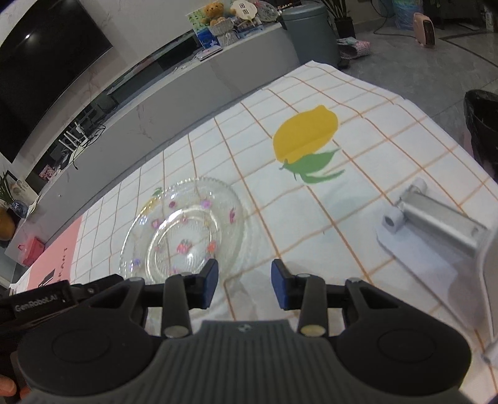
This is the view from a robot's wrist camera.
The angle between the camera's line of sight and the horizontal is 47 deg.
